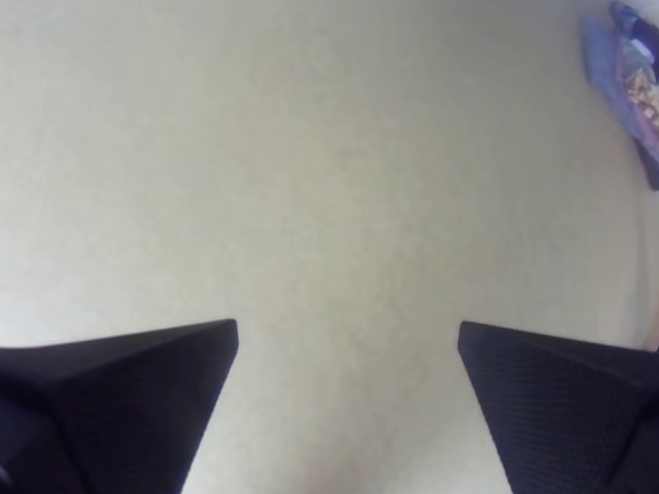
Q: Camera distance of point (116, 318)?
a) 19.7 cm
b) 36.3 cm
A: a)
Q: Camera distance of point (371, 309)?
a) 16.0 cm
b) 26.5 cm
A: b)
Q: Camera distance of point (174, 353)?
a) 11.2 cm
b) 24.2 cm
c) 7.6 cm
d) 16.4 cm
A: c)
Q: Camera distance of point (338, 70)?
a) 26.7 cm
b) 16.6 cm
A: a)
